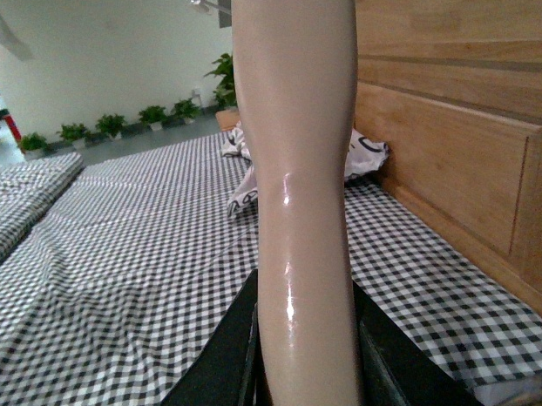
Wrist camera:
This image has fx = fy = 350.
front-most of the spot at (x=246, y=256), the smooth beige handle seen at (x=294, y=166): the smooth beige handle seen at (x=294, y=166)
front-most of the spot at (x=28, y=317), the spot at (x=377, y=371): the spot at (x=377, y=371)
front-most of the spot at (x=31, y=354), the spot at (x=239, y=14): the spot at (x=239, y=14)
